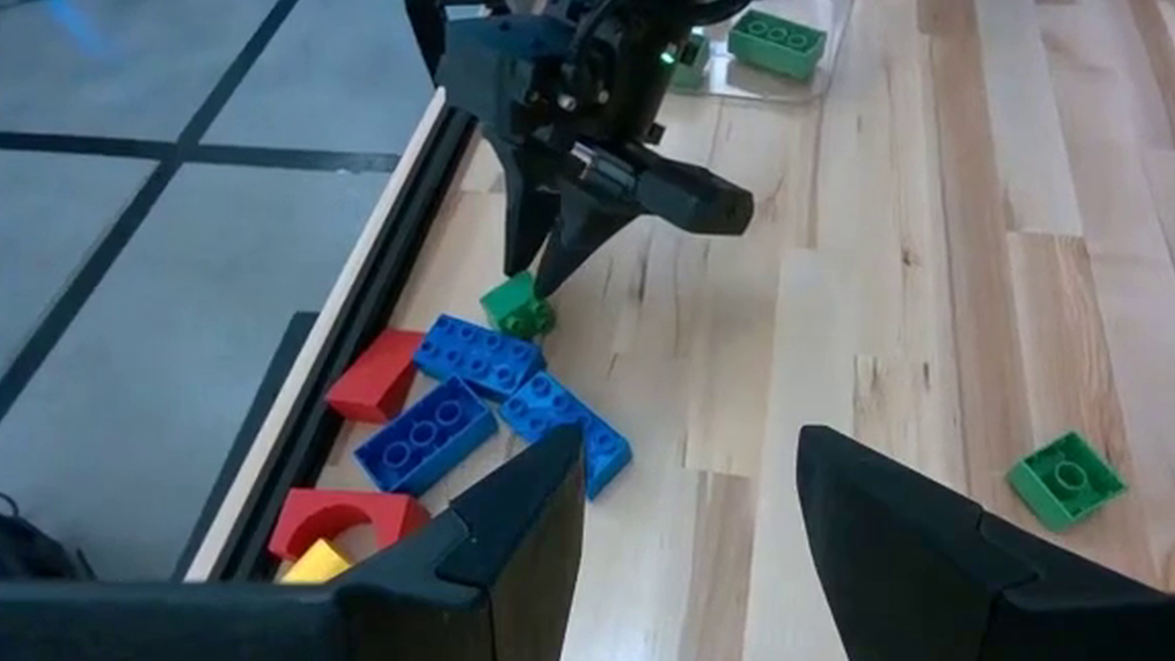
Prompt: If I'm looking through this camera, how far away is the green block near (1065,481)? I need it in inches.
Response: Looks like 11.8 in.

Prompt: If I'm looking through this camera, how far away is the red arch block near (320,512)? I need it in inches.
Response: Looks like 12.1 in.

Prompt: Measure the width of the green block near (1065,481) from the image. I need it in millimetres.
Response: 38 mm wide.

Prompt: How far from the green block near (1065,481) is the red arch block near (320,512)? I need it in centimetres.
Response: That's roughly 34.4 cm.

